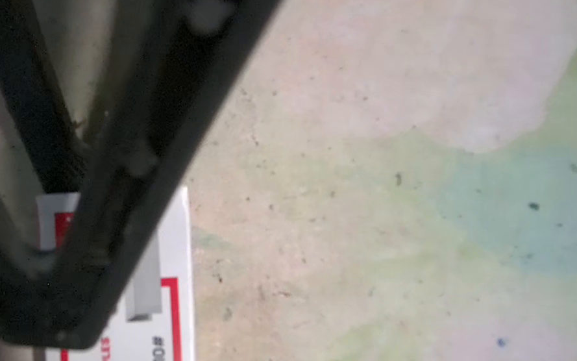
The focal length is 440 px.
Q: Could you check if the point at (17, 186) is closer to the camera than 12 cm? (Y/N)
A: Y.
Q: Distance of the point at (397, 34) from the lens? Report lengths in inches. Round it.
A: 5 in.
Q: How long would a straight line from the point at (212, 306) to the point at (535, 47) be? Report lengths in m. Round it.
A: 0.09 m.
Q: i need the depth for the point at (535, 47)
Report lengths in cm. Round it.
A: 13 cm.
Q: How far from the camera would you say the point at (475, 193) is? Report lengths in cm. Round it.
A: 12 cm.
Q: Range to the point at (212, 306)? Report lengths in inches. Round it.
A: 4 in.
